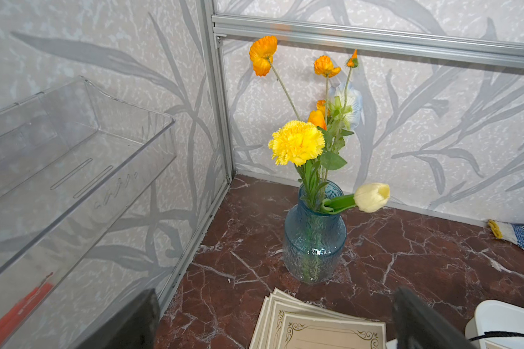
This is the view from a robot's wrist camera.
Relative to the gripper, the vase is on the right.
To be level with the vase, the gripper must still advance 26.7cm.
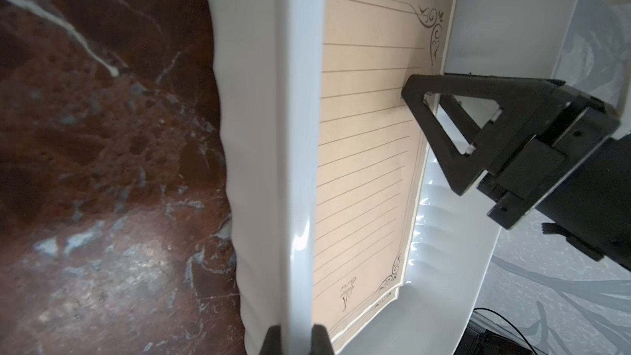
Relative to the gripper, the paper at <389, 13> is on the right.
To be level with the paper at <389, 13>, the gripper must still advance 11.9cm.
